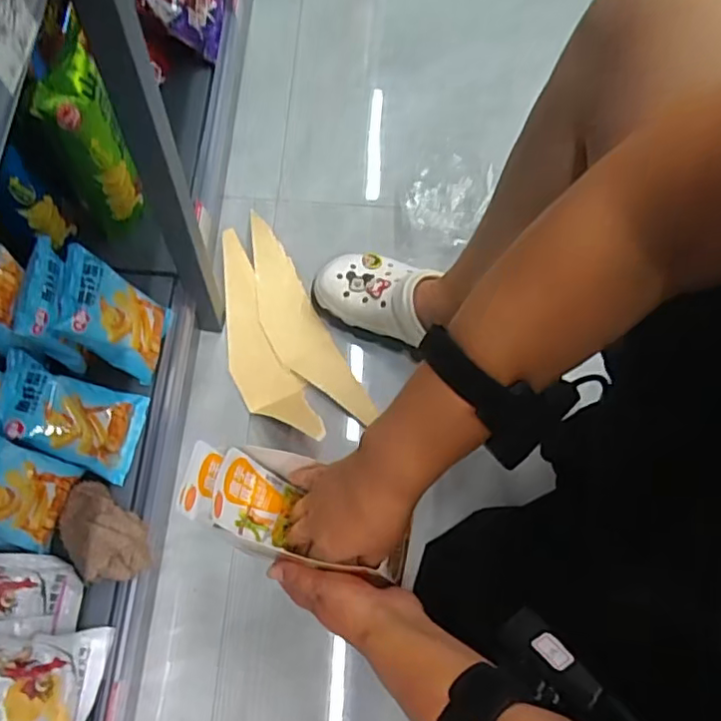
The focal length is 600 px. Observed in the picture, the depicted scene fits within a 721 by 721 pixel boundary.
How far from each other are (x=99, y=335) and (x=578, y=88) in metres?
0.447

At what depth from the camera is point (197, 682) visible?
2.062 feet

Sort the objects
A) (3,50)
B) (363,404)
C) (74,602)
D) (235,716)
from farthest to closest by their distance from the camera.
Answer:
(363,404), (235,716), (74,602), (3,50)

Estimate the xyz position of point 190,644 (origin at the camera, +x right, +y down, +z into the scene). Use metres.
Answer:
(-0.194, 0.327, 0.640)

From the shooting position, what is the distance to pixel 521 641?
38.7cm

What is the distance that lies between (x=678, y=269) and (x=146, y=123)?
0.386m

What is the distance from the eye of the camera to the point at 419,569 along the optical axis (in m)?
0.689

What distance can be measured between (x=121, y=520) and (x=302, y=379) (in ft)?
0.984

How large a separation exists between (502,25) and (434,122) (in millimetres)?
194

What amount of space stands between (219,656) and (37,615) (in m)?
0.216

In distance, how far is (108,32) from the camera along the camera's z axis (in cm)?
40.1

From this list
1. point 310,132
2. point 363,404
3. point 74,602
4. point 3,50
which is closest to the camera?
point 3,50

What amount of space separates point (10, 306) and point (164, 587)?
35.1cm

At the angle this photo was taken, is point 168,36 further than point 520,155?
Yes

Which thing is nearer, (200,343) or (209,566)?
(209,566)

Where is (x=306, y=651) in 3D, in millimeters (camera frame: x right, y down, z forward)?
(-62, 335, 654)

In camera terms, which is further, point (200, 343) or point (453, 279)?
point (200, 343)

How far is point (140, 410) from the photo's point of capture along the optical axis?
0.622 metres

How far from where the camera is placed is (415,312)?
0.745 metres

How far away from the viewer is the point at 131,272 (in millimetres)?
683

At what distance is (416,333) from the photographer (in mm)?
756

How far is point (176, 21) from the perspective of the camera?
776 millimetres

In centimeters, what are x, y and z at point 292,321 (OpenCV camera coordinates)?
(-9.3, -5.0, 80.4)
